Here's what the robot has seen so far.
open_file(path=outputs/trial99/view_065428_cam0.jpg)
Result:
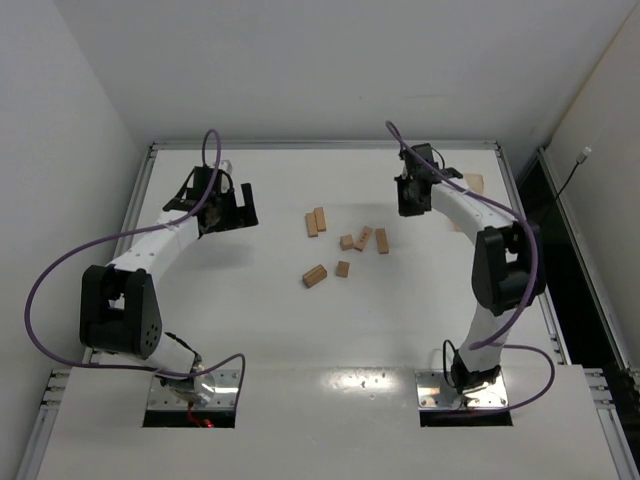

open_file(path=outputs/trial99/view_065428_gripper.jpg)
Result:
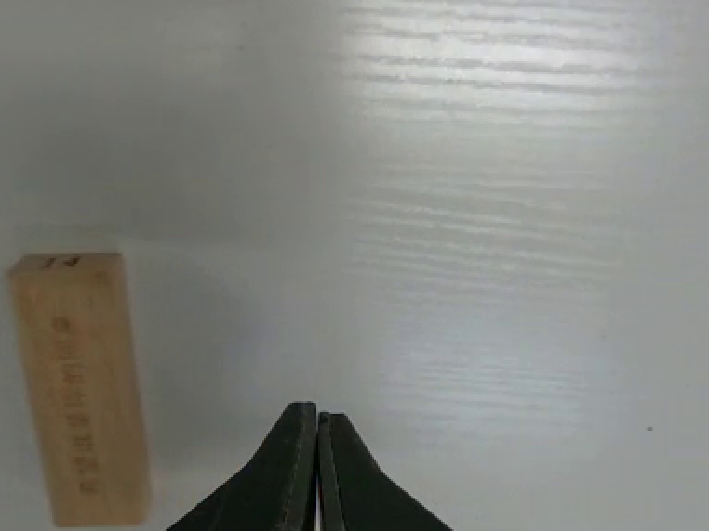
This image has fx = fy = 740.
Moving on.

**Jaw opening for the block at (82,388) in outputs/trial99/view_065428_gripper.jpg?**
The span of the block at (82,388) in outputs/trial99/view_065428_gripper.jpg from edge to edge is 3 centimetres.

